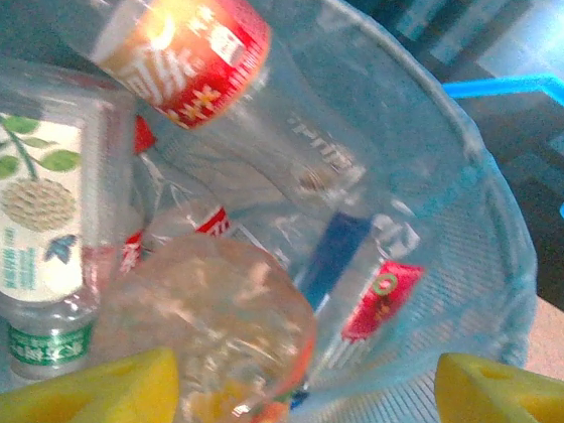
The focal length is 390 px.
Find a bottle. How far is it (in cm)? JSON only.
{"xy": [193, 49], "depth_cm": 14.5}
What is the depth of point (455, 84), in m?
0.415
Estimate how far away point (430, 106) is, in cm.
22.4
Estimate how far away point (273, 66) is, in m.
0.170
